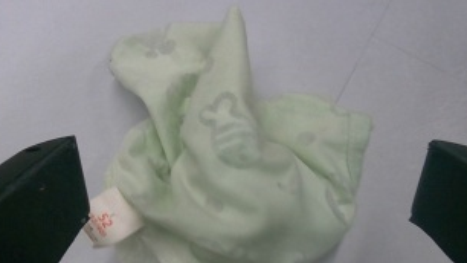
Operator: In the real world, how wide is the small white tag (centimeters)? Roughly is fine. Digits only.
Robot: 2
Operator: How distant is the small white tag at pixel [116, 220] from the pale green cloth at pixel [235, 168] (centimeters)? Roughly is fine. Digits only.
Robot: 5
